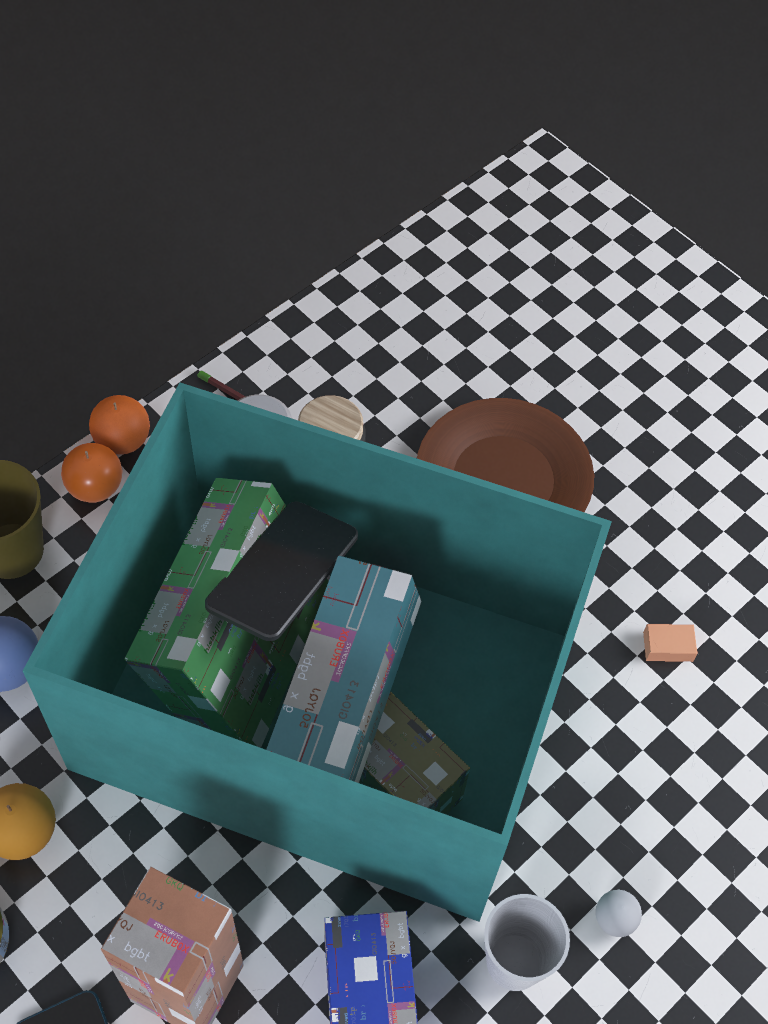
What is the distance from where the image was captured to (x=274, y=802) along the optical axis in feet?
3.758

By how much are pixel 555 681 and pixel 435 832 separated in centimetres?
15.2

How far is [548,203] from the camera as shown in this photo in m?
1.663

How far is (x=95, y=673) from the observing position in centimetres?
125.0

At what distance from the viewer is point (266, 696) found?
1272mm

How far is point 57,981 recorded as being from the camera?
1.185 meters

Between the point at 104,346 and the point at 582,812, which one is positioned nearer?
the point at 582,812

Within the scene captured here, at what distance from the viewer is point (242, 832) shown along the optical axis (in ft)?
4.105

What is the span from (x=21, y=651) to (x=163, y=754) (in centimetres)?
21.3

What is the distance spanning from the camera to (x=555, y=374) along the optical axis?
1.533 m

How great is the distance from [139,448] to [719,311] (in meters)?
0.672

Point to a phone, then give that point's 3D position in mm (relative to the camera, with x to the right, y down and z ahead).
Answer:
[281, 571], at (-89, 52, 1206)

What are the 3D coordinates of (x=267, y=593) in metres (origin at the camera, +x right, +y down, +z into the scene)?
(-0.100, 0.070, 1.187)

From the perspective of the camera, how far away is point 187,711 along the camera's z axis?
4.030 ft

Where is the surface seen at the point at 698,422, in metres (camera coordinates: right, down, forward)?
(0.341, -0.097, 1.507)

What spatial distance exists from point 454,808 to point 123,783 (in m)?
0.301

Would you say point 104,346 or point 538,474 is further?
point 104,346
